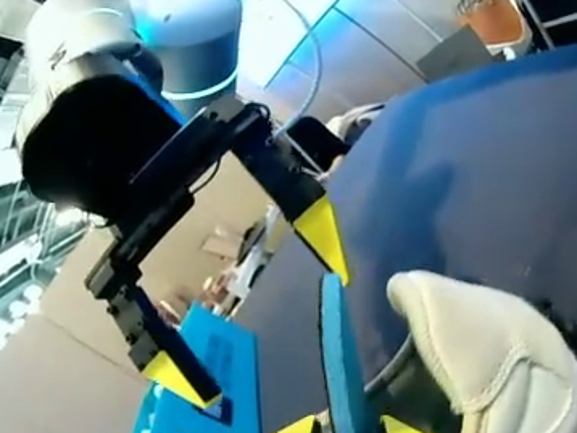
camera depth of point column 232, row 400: 0.4 m
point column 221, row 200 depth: 2.3 m
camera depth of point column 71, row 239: 5.8 m
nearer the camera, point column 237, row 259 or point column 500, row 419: Point column 500, row 419
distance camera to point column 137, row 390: 1.9 m
